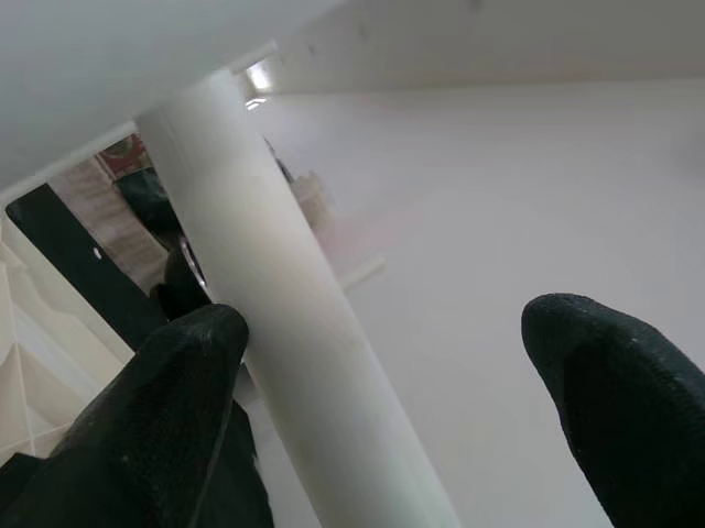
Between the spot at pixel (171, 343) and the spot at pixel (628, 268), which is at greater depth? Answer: The spot at pixel (628, 268)
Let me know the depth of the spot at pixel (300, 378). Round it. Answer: Roughly 10 centimetres
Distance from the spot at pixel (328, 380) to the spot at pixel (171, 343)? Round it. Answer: Roughly 4 centimetres
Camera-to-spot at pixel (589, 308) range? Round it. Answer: Roughly 8 centimetres
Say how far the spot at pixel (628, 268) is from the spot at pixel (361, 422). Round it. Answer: Roughly 86 centimetres
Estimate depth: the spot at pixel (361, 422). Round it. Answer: Roughly 10 centimetres
